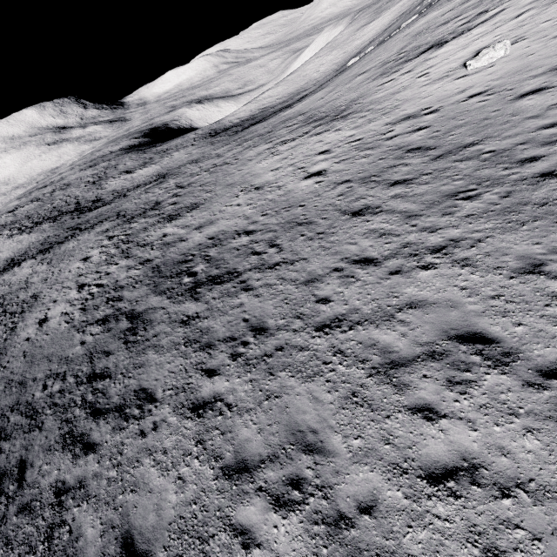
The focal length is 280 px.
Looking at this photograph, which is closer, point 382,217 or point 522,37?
point 382,217

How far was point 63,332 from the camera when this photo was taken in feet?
47.6

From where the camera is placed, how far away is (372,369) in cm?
653

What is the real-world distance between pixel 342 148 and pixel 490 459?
16.9 m

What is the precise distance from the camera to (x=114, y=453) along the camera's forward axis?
305 inches

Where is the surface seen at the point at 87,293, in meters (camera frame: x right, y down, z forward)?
(-11.86, 0.95, 17.30)

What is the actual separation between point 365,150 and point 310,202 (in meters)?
4.73

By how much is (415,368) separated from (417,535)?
112 inches

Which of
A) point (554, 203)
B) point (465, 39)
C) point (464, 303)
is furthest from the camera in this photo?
point (465, 39)

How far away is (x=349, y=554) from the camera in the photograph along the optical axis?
14.6ft

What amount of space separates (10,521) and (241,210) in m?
15.5

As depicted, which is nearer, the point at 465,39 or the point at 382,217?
the point at 382,217

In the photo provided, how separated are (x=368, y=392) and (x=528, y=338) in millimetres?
3367

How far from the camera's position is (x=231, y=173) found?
82.3 ft

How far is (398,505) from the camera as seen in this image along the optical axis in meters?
4.66

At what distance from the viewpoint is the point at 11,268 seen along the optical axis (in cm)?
2983

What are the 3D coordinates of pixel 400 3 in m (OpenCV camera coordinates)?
(24.86, -56.01, 56.62)

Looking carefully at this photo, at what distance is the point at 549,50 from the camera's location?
12961 millimetres

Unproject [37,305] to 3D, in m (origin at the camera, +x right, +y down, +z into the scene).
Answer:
(-16.39, 1.81, 18.97)

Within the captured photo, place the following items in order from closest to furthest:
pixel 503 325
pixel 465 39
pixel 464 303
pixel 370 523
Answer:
pixel 370 523
pixel 503 325
pixel 464 303
pixel 465 39

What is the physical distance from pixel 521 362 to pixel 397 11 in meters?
73.7

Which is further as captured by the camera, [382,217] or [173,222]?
[173,222]

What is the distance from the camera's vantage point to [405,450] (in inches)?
203
